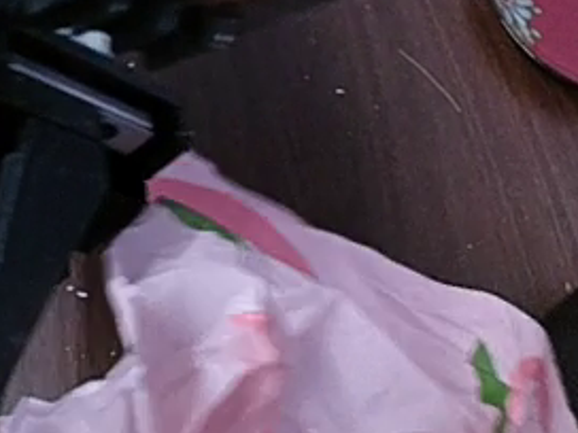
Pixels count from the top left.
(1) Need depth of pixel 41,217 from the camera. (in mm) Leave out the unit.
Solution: 120
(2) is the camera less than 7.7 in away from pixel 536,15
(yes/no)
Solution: no
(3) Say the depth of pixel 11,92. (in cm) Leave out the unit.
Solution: 12.0
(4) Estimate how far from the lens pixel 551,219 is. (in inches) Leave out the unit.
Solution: 16.6
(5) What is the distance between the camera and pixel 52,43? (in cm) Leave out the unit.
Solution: 13.4
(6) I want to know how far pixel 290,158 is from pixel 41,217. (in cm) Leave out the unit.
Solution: 29.3
